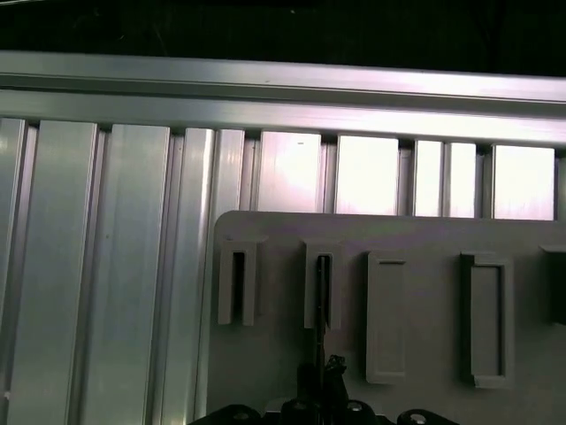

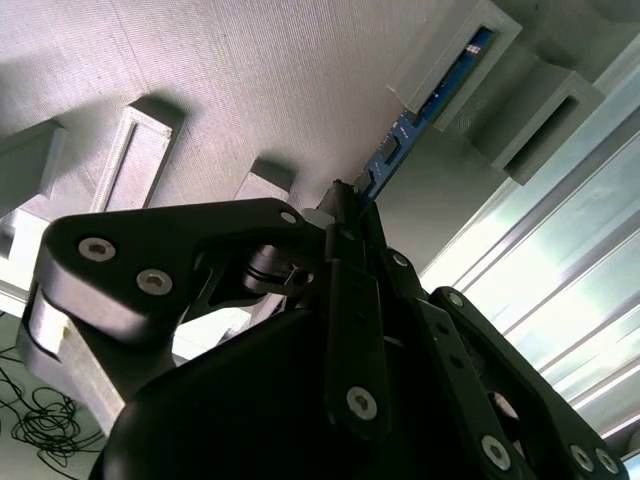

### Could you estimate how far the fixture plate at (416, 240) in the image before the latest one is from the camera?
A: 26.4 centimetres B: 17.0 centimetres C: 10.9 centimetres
B

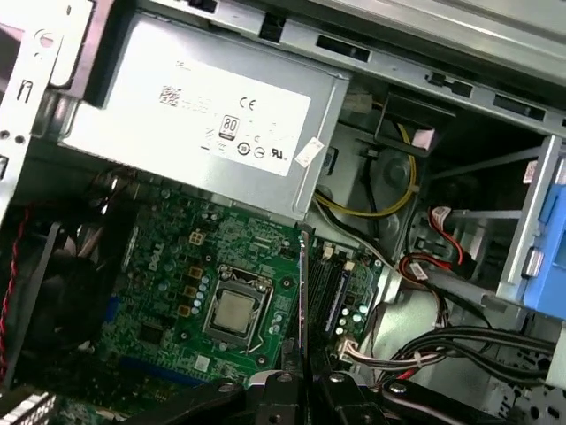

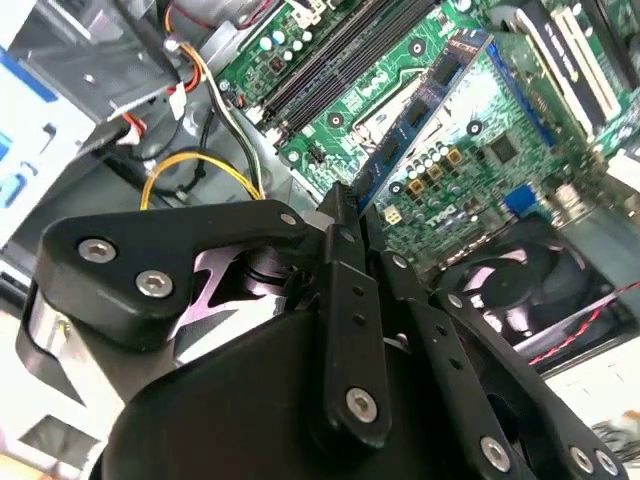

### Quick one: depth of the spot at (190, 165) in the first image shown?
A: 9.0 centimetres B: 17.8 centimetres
B

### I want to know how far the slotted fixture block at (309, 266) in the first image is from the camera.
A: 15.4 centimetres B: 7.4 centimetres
A

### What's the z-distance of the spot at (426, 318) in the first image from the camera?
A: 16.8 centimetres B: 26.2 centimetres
A

